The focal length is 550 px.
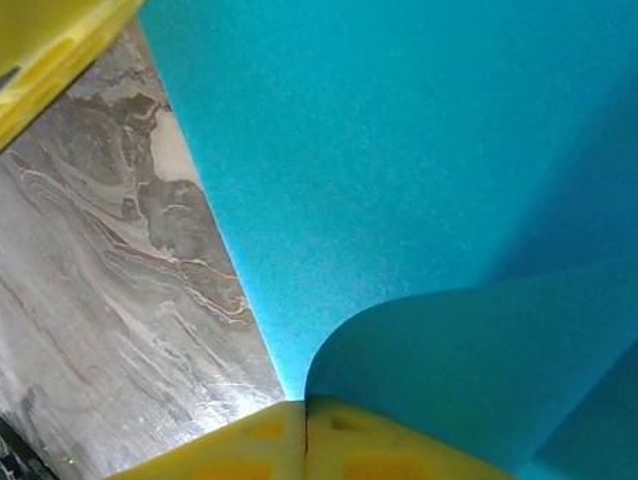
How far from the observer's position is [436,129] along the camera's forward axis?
0.230 ft

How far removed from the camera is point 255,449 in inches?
2.89

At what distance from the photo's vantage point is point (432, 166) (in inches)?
2.90

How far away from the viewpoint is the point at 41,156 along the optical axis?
0.546ft

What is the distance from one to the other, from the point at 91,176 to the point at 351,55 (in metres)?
0.10

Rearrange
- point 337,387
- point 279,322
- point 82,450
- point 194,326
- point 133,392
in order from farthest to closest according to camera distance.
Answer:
1. point 82,450
2. point 133,392
3. point 194,326
4. point 279,322
5. point 337,387

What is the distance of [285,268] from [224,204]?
0.02m

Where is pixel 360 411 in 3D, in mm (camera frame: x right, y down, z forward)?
(6, 26, 85)

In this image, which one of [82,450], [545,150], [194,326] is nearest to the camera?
[545,150]

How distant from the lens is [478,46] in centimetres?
6.1

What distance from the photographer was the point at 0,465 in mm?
458

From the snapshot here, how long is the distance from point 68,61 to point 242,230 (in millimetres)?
45

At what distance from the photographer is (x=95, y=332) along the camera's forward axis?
0.672ft

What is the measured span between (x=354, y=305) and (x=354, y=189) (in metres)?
0.03

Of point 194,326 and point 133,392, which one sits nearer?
point 194,326

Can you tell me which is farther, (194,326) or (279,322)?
(194,326)

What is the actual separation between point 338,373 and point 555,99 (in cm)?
5.2

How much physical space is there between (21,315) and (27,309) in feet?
0.04

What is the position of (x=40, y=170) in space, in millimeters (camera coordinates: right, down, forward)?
(-89, -22, 173)

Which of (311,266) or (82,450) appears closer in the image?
(311,266)

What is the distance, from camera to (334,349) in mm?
91

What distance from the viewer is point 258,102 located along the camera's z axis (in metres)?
0.09

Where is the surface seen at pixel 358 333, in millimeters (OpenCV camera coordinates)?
(6, 14, 86)
